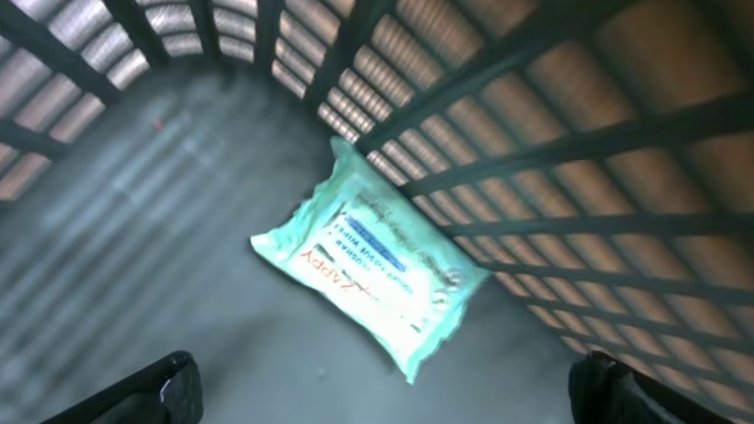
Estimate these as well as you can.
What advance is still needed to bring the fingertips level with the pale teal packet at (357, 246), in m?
0.127 meters
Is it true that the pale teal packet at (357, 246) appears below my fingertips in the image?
no
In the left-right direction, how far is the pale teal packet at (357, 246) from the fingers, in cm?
1.8 centimeters left
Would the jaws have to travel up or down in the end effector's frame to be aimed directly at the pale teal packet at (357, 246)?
down
